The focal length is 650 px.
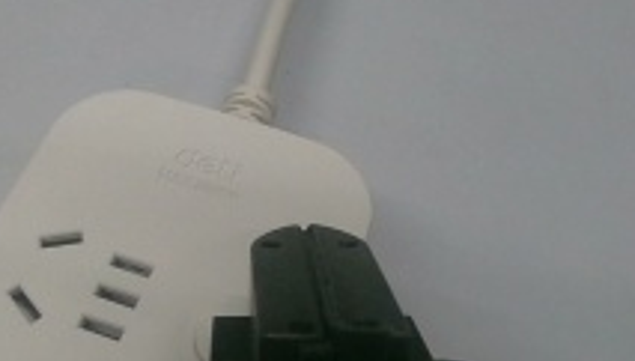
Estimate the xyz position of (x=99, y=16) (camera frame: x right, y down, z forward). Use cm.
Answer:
(-6.6, -5.0, 19.5)

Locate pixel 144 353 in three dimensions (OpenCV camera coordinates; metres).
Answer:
(-0.030, 0.030, 0.108)

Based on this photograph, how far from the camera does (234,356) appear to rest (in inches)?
3.24

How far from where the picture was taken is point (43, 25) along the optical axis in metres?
0.189

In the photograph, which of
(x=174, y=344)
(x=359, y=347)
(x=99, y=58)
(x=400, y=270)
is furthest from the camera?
(x=99, y=58)

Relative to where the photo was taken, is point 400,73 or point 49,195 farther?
point 400,73

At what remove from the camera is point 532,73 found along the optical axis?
20.9cm

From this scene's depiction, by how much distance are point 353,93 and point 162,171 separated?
7.8 centimetres

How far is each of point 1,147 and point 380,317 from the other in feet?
0.414

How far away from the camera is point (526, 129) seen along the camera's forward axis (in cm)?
19.5

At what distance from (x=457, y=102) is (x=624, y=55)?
0.200ft

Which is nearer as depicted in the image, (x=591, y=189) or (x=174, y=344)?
(x=174, y=344)

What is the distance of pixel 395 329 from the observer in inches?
3.01

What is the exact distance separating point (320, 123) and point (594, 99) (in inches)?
3.28

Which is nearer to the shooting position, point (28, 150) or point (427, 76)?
point (28, 150)

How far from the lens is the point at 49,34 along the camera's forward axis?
0.616 ft

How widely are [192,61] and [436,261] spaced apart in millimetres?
89

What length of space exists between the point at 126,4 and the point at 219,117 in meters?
0.079

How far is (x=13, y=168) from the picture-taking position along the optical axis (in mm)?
160

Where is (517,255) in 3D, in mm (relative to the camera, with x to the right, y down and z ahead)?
(49, 19, 170)

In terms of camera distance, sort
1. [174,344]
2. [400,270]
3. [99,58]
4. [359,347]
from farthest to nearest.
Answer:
[99,58]
[400,270]
[174,344]
[359,347]

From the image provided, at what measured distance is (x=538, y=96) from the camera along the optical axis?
20.3cm

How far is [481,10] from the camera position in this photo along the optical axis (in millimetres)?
222
